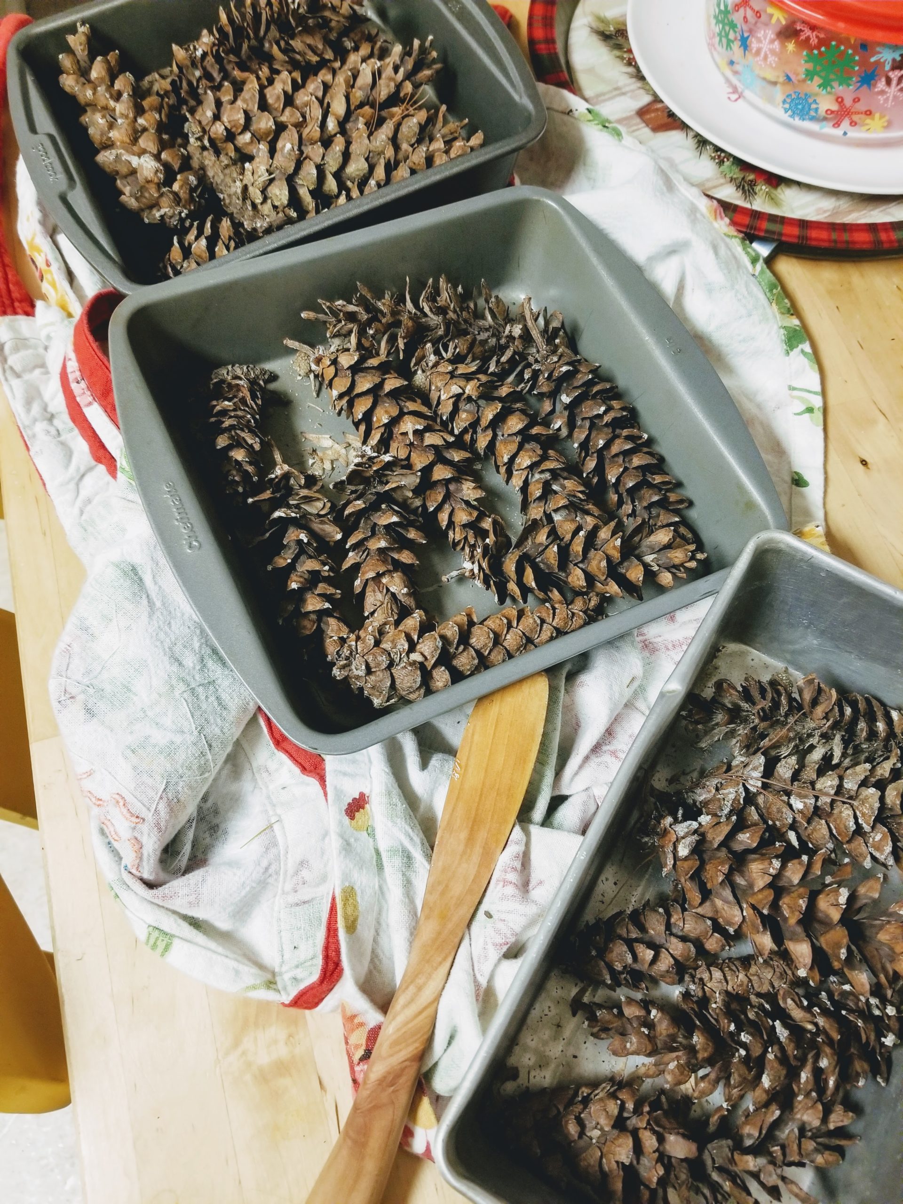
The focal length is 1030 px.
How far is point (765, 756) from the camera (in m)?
0.30
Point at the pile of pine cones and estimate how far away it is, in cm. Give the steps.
Position in the image: (432, 484)
Endpoints: (216, 455), (682, 513)
Size in pixels = sqrt((682 - 216)^2 + (513 - 455)^2) = 470 px
Real size: about 16.6 cm
Depth = focal length * real size / size in pixels = 1030 * 16.6 / 470 = 36.4 cm
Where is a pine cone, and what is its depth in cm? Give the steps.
Position in the image: (550, 382)
Endpoints: (359, 288), (702, 555)
Size in pixels = sqrt((702 - 359)^2 + (555 - 288)^2) = 435 px
Real size: about 16.1 cm
Depth = focal length * real size / size in pixels = 1030 * 16.1 / 435 = 38.1 cm
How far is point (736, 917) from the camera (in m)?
0.28
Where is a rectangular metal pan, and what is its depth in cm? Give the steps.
Position in the image: (384, 260)
Endpoints: (129, 458), (721, 390)
Size in pixels = sqrt((721 - 129)^2 + (458 - 390)^2) = 596 px
Real size: about 21.3 cm
Depth = focal length * real size / size in pixels = 1030 * 21.3 / 596 = 36.8 cm
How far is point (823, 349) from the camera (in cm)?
42.0
